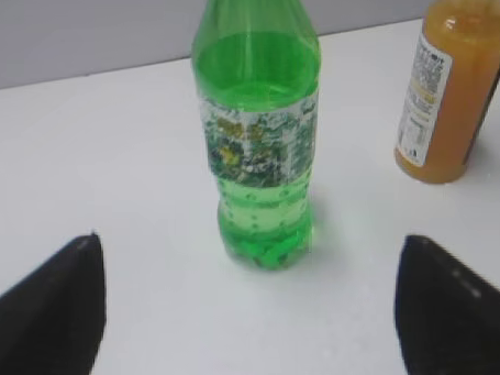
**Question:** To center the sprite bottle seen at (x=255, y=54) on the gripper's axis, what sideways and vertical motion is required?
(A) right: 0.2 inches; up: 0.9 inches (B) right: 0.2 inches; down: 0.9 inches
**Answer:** (A) right: 0.2 inches; up: 0.9 inches

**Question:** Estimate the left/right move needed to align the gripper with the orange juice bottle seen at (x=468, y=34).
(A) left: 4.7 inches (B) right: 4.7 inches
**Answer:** (B) right: 4.7 inches

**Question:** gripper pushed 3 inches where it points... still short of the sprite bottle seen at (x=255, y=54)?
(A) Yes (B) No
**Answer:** (A) Yes

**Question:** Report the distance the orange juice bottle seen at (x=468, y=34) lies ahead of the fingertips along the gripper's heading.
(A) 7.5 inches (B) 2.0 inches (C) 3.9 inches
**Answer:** (A) 7.5 inches

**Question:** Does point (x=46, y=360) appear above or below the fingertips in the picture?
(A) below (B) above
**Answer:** (A) below

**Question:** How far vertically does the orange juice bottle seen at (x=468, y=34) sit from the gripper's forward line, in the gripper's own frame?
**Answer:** up: 0.8 inches

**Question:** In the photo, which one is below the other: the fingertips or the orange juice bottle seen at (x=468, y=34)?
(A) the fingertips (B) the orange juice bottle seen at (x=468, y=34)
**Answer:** (A) the fingertips

